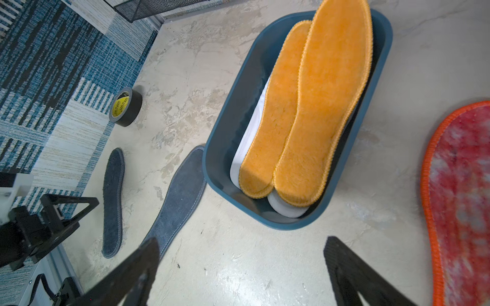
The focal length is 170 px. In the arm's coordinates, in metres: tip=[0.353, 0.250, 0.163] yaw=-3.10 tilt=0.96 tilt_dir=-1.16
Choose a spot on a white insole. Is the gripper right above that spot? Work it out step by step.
White insole: at (291, 212)
Going straight down, the gripper lands at: (296, 239)
Error right in the picture ≈ 0.001 m
Error up in the picture ≈ 0.029 m
Picture right, in the arm's axes = (cos(yaw), sin(yaw)) = (cos(-3.10), sin(-3.10)) = (-0.999, -0.042)
Picture up, in the arm's axes = (-sin(yaw), cos(yaw)) = (0.042, -0.999)
Move = error right × picture right + error up × picture up = 0.001 × (-0.999, -0.042) + 0.029 × (0.042, -0.999) = (0.000, -0.029) m
Target = tip + move = (0.353, 0.250) + (0.000, -0.029) = (0.353, 0.221) m
Length of the move = √(0.000² + (-0.029)²) = 0.029 m
Lined up (within 0.02 m)? 0.029 ≥ 0.02, so no
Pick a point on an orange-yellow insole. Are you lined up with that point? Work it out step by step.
Orange-yellow insole: at (337, 55)
Going straight down, the gripper lands at: (296, 239)
Error right in the picture ≈ 0.081 m
Error up in the picture ≈ 0.187 m
Picture right, in the arm's axes = (cos(yaw), sin(yaw)) = (cos(-3.10), sin(-3.10)) = (-0.999, -0.042)
Picture up, in the arm's axes = (-sin(yaw), cos(yaw)) = (0.042, -0.999)
Move = error right × picture right + error up × picture up = 0.081 × (-0.999, -0.042) + 0.187 × (0.042, -0.999) = (-0.073, -0.190) m
Target = tip + move = (0.353, 0.250) + (-0.073, -0.190) = (0.280, 0.060) m
Length of the move = √((-0.073)² + (-0.190)²) = 0.204 m
Lined up (within 0.02 m)? 0.204 ≥ 0.02, so no
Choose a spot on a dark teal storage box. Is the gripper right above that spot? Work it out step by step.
Dark teal storage box: at (232, 122)
Going straight down, the gripper lands at: (296, 239)
Error right in the picture ≈ -0.069 m
Error up in the picture ≈ 0.149 m
Picture right, in the arm's axes = (cos(yaw), sin(yaw)) = (cos(-3.10), sin(-3.10)) = (-0.999, -0.042)
Picture up, in the arm's axes = (-sin(yaw), cos(yaw)) = (0.042, -0.999)
Move = error right × picture right + error up × picture up = -0.069 × (-0.999, -0.042) + 0.149 × (0.042, -0.999) = (0.075, -0.146) m
Target = tip + move = (0.353, 0.250) + (0.075, -0.146) = (0.428, 0.104) m
Length of the move = √(0.075² + (-0.146)²) = 0.164 m
Lined up (within 0.02 m)? 0.164 ≥ 0.02, so no
